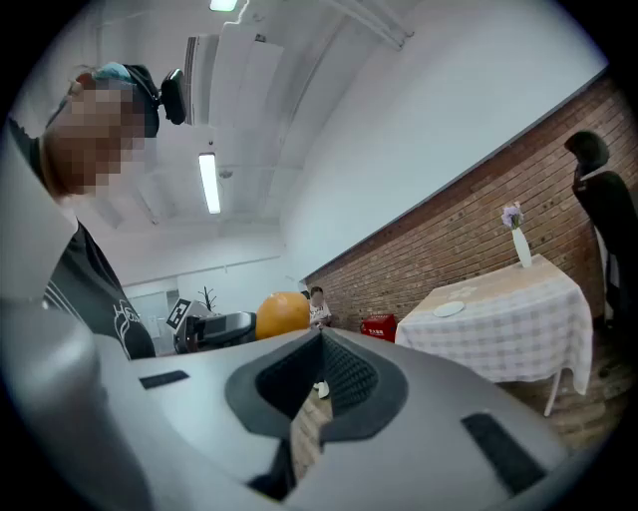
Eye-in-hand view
(1) Estimate the camera's range to the spot at pixel column 214, row 246. In cm, please. No need to be exact.
Solution: 300 centimetres
(2) The spot at pixel column 329, row 151: more than 70 centimetres from the lens or not? (yes/no)
Solution: Yes
(3) Of the spot at pixel column 227, row 306 and the spot at pixel column 424, row 270, which one is farther from the camera?
Solution: The spot at pixel column 227, row 306
(4) From the spot at pixel column 348, row 277, how far is the spot at pixel column 329, row 151 in cm? No need to be exact.
Solution: 180 centimetres
(5) how far is it the spot at pixel column 368, row 147 to the spot at pixel column 227, row 306
In cm, please. No need to be exact.
Solution: 353 centimetres
(6) Which has more distance from the camera: the spot at pixel column 348, row 277 or the spot at pixel column 368, row 147?
Solution: The spot at pixel column 348, row 277
(7) please estimate depth for the spot at pixel column 210, row 279
In cm, please. No need to be exact.
Solution: 275 centimetres
